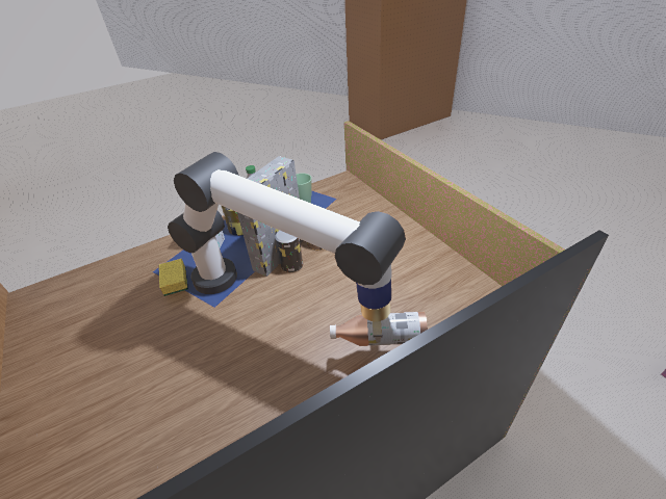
Operator: Distance from camera to the surface at (500, 448): does it exceed 300 cm? (Y/N)
Robot: N
Operator: Distance from camera to the surface at (172, 268): does it exceed 160 cm? (Y/N)
Robot: N
Operator: Distance from camera to the bottle at pixel (390, 326): does it exceed 200 cm? (Y/N)
Robot: N
Operator: Distance from camera to the can at pixel (289, 252): does it exceed 200 cm? (Y/N)
Robot: N
